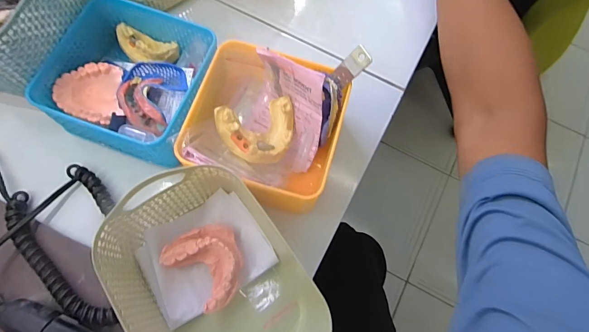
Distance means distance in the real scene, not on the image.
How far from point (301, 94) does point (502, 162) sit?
6.97 inches

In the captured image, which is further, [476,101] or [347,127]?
[347,127]

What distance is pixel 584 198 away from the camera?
129.0 centimetres

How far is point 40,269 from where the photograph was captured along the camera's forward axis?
29.6 centimetres

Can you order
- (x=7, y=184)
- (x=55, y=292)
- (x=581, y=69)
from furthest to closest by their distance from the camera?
1. (x=581, y=69)
2. (x=7, y=184)
3. (x=55, y=292)

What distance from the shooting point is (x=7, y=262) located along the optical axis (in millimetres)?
307

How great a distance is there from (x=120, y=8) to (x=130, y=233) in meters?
0.225

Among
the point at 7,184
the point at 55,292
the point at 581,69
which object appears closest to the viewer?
the point at 55,292

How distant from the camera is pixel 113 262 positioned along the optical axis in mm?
261

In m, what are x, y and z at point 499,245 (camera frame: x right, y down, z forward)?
(0.148, 0.057, 0.250)

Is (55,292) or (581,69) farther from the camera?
(581,69)

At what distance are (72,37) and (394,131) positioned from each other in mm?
1041

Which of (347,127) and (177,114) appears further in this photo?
(347,127)

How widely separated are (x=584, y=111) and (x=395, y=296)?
3.297 ft

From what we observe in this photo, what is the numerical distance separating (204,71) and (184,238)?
14.9 cm

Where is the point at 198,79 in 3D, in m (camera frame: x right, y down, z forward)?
(-0.086, -0.078, 0.311)

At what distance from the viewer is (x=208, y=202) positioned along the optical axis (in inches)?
12.74

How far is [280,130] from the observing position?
331mm

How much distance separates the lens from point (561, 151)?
1335mm

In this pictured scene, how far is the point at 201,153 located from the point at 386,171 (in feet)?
3.360

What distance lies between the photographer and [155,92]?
358mm

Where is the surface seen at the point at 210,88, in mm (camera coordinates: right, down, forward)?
(-79, -73, 325)

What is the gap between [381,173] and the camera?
4.106 feet
